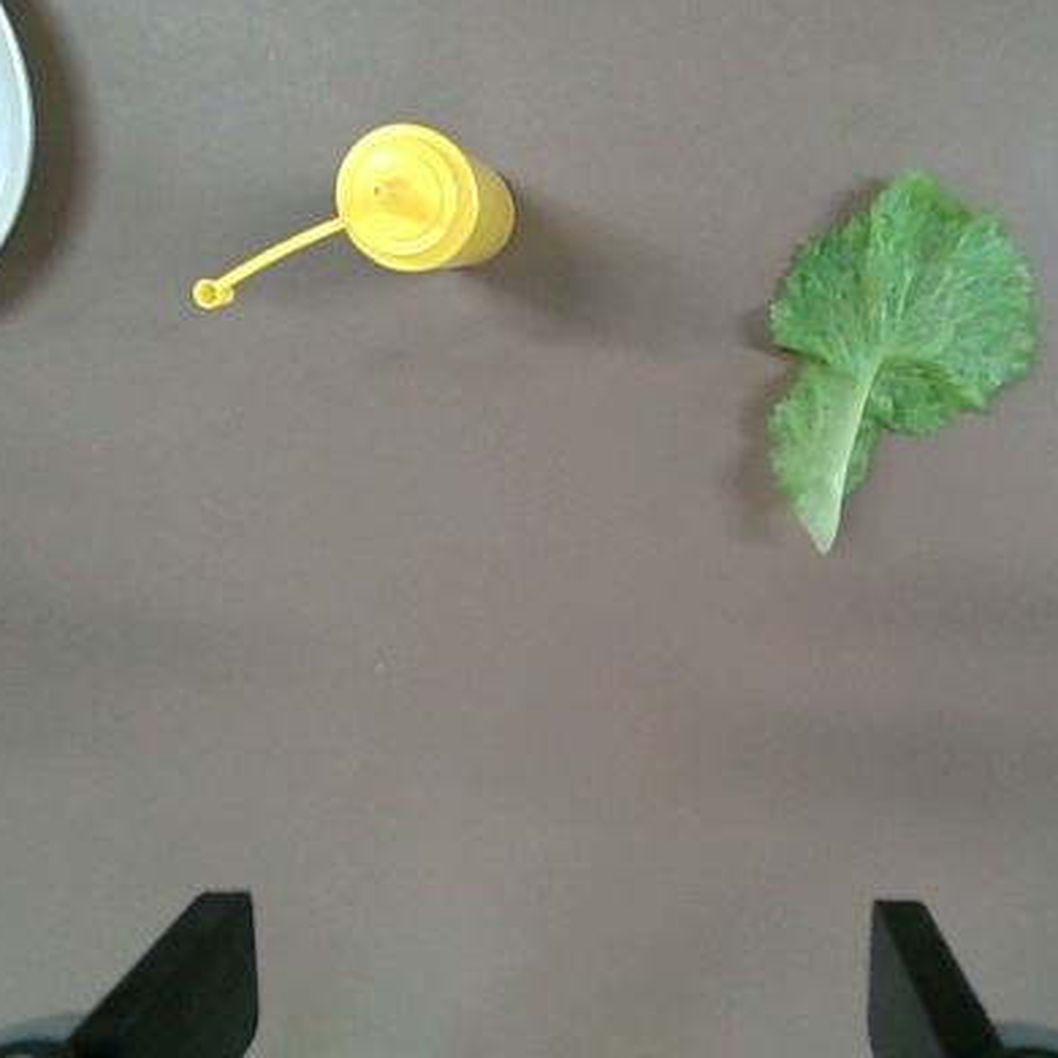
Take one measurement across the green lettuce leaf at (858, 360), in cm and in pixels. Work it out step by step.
True span: about 14.1 cm
Edge pixels: (774, 436), (1002, 232)
Span in pixels = sqrt((1002 - 774)^2 + (436 - 232)^2) = 306 px
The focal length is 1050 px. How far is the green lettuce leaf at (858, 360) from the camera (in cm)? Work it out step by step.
Distance = focal length * true span / span in pixels = 1050 * 14.1 / 306 = 48.4 cm
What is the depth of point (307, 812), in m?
0.567
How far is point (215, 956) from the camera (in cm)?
13.6
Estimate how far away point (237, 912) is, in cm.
14.4
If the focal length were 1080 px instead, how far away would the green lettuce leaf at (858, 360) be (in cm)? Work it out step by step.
Distance = focal length * true span / span in pixels = 1080 * 14.1 / 306 = 49.8 cm
